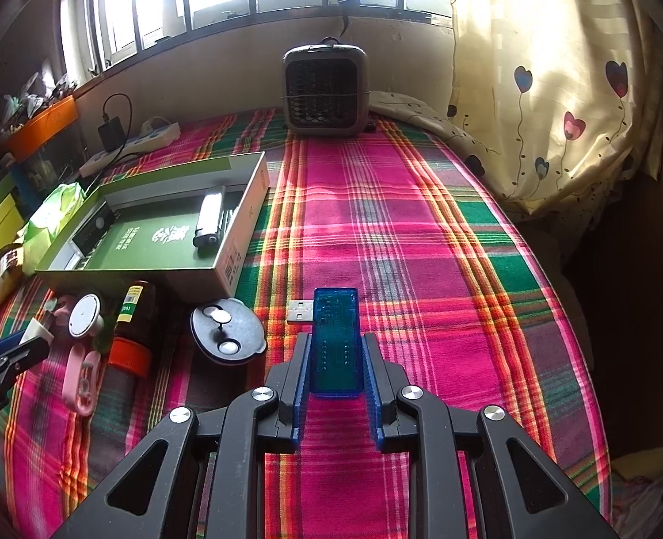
What's the distance from my viewpoint to the green box seen at (229, 268)? Answer: Approximately 0.162 m.
What's the 3D distance the small fan heater seen at (324, 91) to the green box seen at (229, 268)? Answer: Approximately 0.271 m.
Distance from camera to point (530, 315) minus distance to point (270, 424): what is it? Answer: Approximately 0.083 m.
How distant is point (395, 166) from the blue translucent USB stick seen at (335, 330)? Answer: Approximately 0.233 m.
Seen from the camera, which is farther off, the black round lid seen at (227, 330) or the small fan heater seen at (324, 91)? Answer: The small fan heater.
